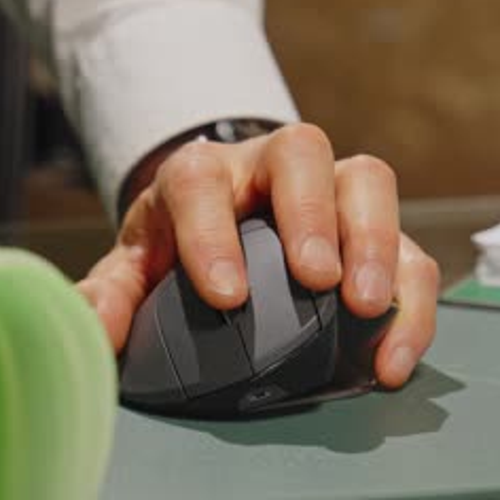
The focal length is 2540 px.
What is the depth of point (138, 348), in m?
0.822
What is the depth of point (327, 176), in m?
0.826
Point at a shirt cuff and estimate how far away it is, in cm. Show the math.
Pixel: (170, 83)
Endpoints: (79, 123), (265, 39)
Size in pixels = sqrt((265 - 79)^2 + (123 - 39)^2) = 204 px
Actual size: about 9.0 cm
Distance = focal length * actual size / size in pixels = 2540 * 9.0 / 204 = 112.1 cm
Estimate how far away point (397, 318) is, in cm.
83.7
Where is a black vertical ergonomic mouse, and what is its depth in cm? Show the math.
Pixel: (246, 344)
Endpoints: (121, 359), (386, 327)
Size in pixels = sqrt((386 - 121)^2 + (359 - 327)^2) = 267 px
Actual size: about 8.4 cm
Distance = focal length * actual size / size in pixels = 2540 * 8.4 / 267 = 79.9 cm
